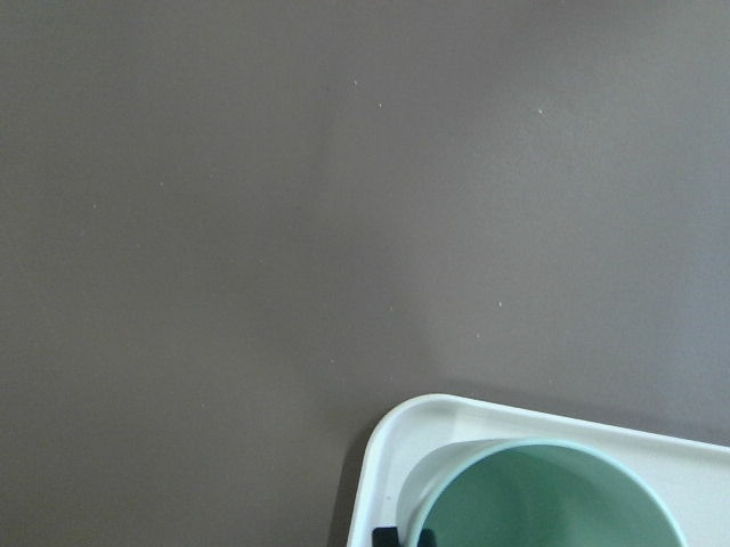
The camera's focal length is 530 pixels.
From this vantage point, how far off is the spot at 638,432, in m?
0.260 meters.
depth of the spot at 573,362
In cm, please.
26.0 centimeters.
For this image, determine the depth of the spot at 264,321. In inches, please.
9.6 inches.
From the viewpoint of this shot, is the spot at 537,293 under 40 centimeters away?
Yes.
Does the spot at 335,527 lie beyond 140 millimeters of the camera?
Yes.
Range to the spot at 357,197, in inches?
10.1 inches.
